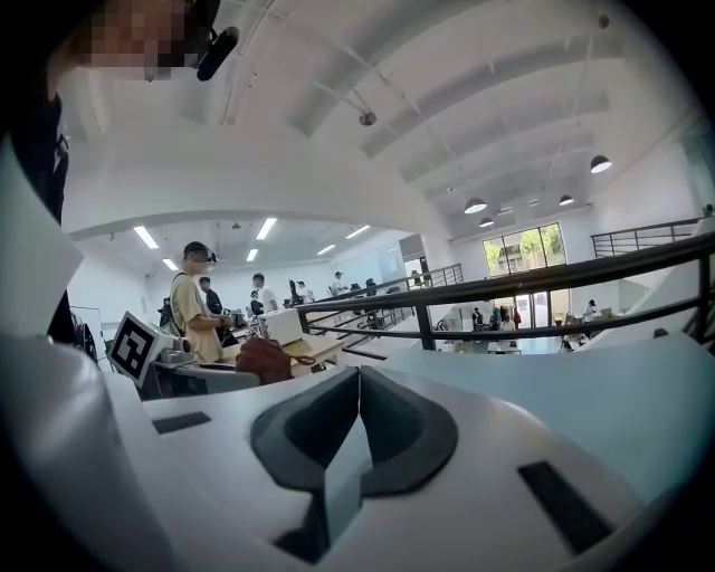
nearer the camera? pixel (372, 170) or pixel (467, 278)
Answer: pixel (372, 170)
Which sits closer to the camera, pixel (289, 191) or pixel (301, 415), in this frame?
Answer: pixel (301, 415)
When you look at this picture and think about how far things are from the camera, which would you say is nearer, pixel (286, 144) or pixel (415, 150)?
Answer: pixel (286, 144)
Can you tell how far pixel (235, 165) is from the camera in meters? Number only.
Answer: 1.45
